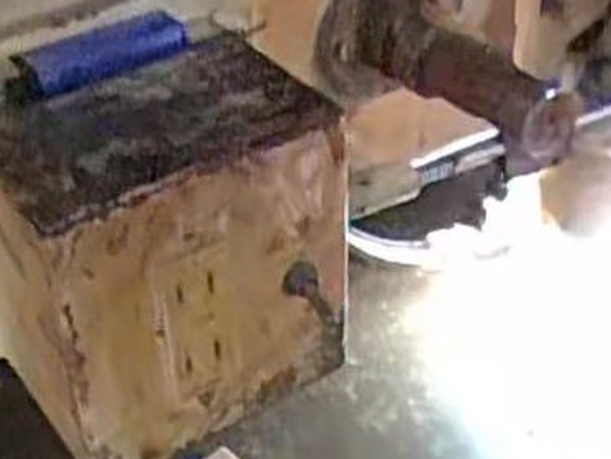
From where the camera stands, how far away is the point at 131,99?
15.60 inches

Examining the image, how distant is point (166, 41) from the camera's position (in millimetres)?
416

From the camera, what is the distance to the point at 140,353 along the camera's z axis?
1.272ft

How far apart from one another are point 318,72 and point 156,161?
0.614 ft

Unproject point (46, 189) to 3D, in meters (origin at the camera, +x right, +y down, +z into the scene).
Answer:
(-0.086, -0.013, 0.348)

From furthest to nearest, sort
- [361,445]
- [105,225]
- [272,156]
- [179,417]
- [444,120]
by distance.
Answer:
[361,445], [444,120], [179,417], [272,156], [105,225]

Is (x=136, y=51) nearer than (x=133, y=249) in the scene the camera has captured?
No

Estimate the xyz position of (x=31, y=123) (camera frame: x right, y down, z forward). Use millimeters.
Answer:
(-100, -39, 383)

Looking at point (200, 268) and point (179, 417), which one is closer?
point (200, 268)

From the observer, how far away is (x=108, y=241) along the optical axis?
349mm

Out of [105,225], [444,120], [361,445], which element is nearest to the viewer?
[105,225]

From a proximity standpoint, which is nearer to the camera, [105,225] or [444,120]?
[105,225]

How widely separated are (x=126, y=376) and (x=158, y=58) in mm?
123

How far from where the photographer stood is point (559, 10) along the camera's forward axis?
61.4cm

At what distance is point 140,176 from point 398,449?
379mm

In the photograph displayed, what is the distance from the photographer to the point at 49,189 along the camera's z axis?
13.73 inches

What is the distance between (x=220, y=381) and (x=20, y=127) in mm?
125

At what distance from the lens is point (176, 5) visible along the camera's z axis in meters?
0.43

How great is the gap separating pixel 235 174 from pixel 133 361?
7.9 centimetres

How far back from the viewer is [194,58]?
16.38 inches

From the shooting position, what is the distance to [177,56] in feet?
1.36

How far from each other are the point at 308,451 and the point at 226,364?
10.11 inches

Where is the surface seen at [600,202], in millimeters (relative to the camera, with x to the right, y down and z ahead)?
(186, -17, 690)
